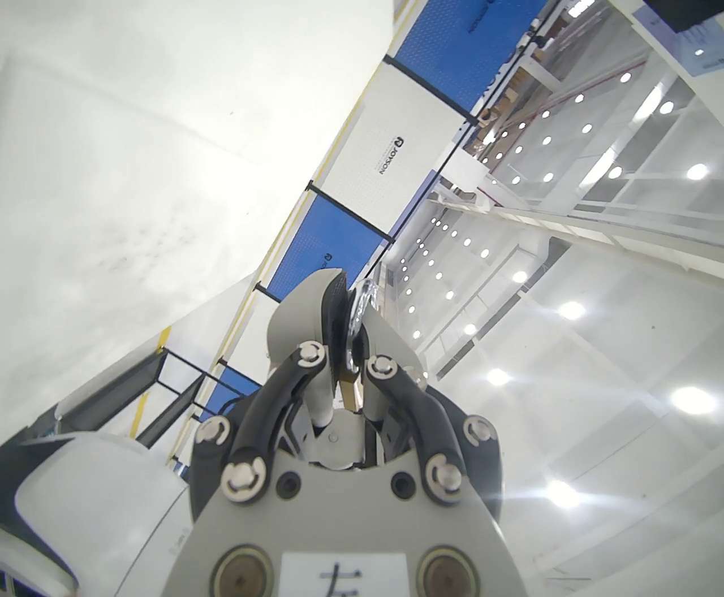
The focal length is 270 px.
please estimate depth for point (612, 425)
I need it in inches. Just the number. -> 223.4
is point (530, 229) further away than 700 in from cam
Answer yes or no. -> No.
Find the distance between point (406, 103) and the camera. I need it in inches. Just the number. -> 104.0
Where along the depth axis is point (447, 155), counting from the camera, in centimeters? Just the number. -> 277.8
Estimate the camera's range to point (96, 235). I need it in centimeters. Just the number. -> 19.3
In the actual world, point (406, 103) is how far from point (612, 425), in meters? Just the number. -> 7.785
